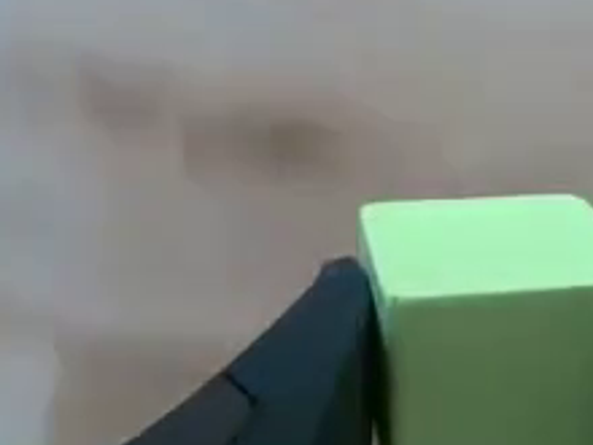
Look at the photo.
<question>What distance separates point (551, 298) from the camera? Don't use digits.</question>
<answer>Nine centimetres</answer>
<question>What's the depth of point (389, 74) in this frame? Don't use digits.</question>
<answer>Sixteen centimetres</answer>
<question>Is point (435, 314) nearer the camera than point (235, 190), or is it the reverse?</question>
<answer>Point (435, 314)</answer>
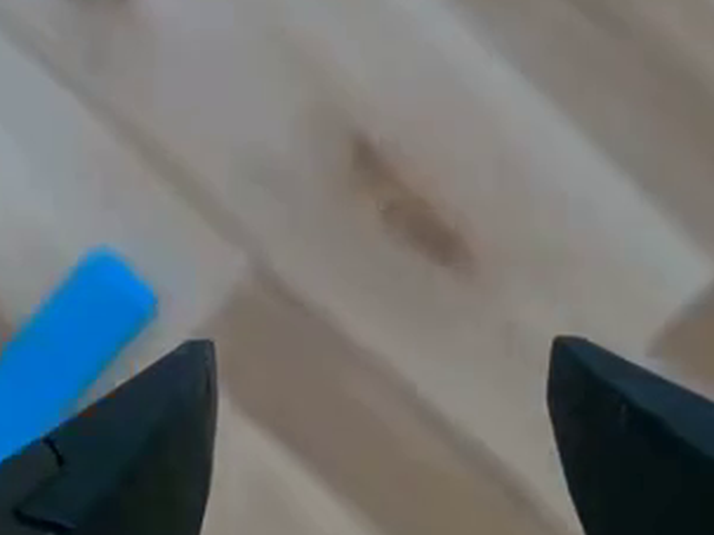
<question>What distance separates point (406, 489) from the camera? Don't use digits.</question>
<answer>Twenty-four centimetres</answer>
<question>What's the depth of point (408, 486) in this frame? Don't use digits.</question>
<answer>Twenty-four centimetres</answer>
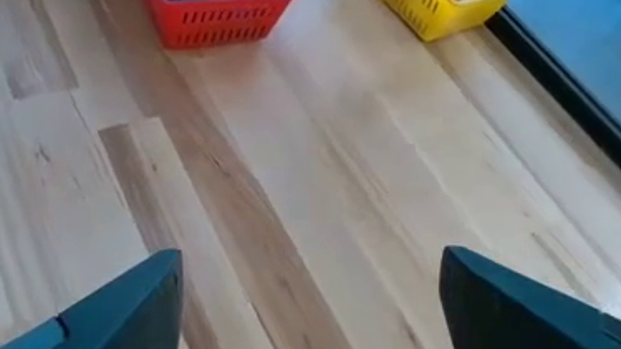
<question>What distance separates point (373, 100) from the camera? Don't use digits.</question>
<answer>Forty-five centimetres</answer>
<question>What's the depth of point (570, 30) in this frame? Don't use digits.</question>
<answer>Two hundred forty-four centimetres</answer>
